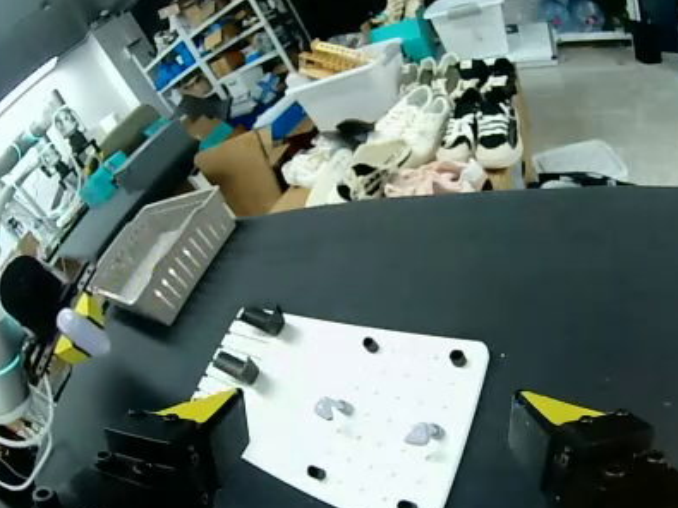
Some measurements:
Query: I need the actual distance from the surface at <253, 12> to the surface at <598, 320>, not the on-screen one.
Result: 12.9 feet.
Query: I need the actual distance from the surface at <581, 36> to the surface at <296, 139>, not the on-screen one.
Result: 7.5 feet.
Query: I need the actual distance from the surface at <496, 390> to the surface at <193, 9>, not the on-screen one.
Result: 14.1 feet.
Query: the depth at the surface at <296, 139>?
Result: 6.9 feet.
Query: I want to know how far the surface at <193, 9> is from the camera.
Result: 10.0 feet.
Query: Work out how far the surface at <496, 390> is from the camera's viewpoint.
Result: 0.8 feet.
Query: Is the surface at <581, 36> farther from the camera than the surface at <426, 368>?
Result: Yes.
